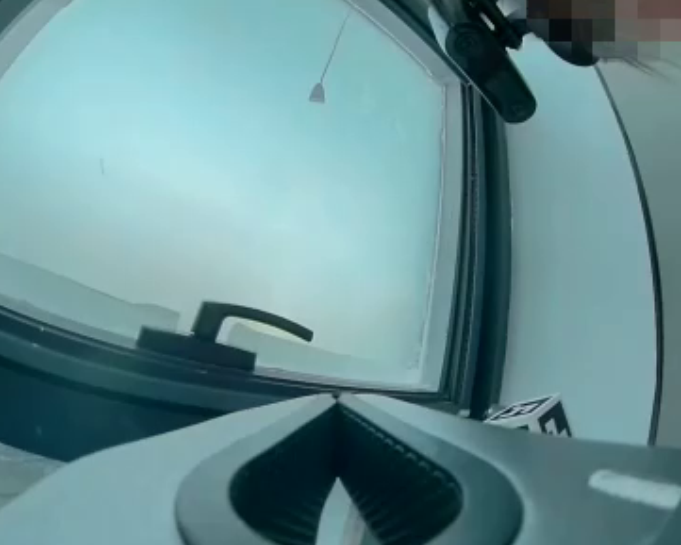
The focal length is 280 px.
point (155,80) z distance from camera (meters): 0.27
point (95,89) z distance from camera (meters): 0.22
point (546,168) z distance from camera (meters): 0.49
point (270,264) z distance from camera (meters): 0.35
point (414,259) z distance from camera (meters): 0.51
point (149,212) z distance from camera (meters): 0.27
